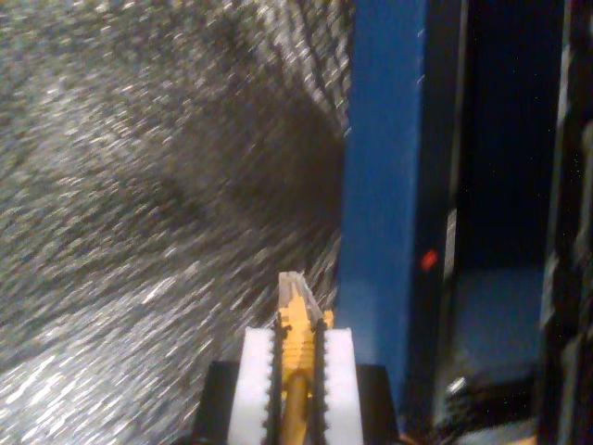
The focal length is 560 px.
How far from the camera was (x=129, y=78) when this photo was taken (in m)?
0.313

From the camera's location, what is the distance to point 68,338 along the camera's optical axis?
12.33 inches

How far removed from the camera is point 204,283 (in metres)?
0.346

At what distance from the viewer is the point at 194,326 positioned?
0.346 metres

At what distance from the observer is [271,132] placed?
1.167 ft

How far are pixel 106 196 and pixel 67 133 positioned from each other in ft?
0.127

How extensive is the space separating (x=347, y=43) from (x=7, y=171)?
8.61 inches

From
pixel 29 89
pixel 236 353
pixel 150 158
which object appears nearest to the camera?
pixel 29 89

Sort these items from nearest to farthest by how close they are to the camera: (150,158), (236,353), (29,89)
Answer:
(29,89), (150,158), (236,353)

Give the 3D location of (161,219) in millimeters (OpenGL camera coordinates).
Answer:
(-83, 1, -330)

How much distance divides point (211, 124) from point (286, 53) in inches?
2.65

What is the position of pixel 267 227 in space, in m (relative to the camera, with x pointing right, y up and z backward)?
(-0.023, -0.004, -0.361)

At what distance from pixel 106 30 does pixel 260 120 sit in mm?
100

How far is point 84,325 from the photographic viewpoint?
1.038ft

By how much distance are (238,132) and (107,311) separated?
0.427ft

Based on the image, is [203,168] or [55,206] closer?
[55,206]

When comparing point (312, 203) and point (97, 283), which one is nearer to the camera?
point (97, 283)

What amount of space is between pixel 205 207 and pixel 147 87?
0.076 m

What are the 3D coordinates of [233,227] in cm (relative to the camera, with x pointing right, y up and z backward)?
(-4.3, -0.4, -35.1)

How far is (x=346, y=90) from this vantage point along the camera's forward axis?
37.8 cm

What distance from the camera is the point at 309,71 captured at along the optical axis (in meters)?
0.363

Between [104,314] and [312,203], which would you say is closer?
[104,314]

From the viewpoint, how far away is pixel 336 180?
38.2 cm
